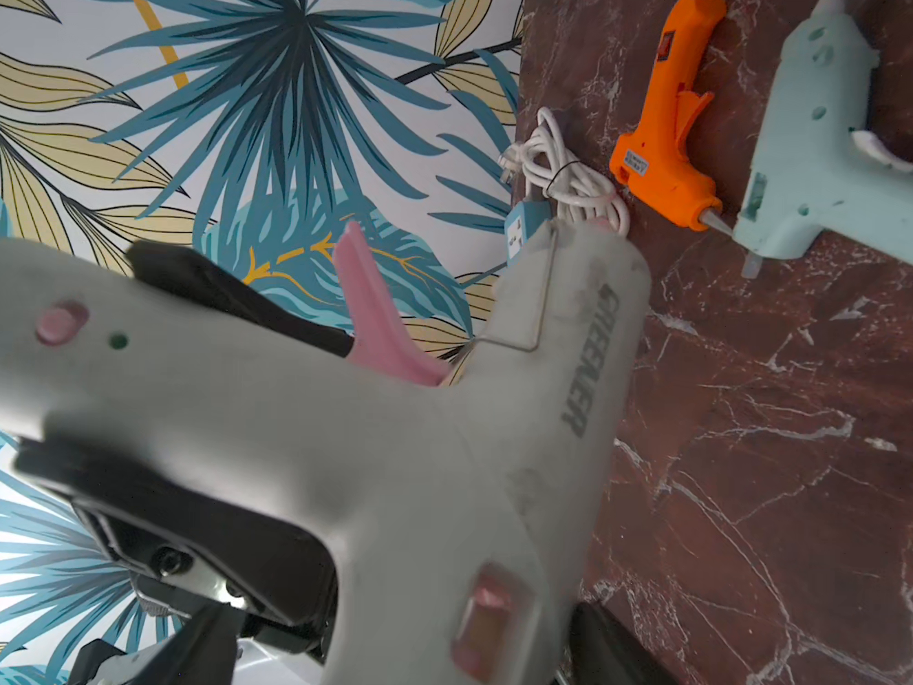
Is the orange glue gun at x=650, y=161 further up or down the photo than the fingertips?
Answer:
Up.
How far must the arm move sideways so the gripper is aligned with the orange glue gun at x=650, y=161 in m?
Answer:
0.168 to the right
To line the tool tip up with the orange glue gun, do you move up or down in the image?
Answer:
up
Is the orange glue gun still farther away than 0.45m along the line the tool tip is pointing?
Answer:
No.
